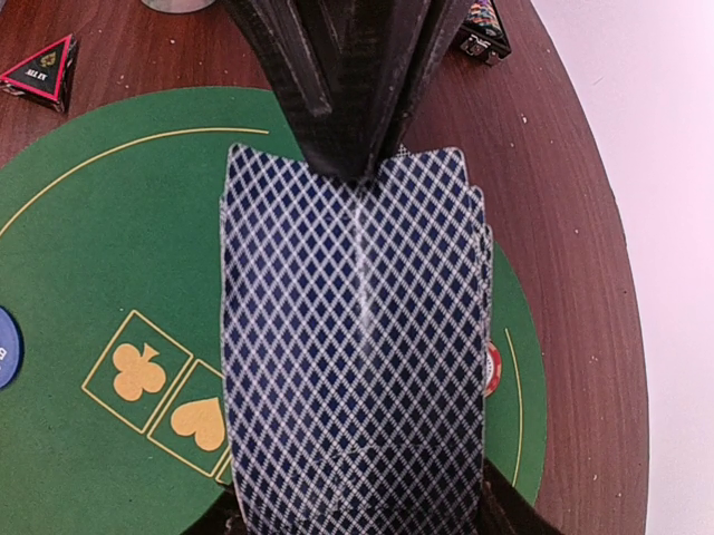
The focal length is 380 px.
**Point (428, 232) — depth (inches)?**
3.2

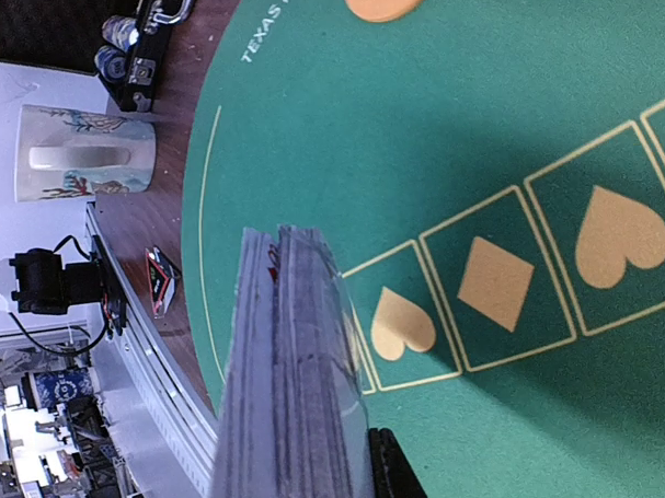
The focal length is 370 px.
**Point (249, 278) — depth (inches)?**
3.2

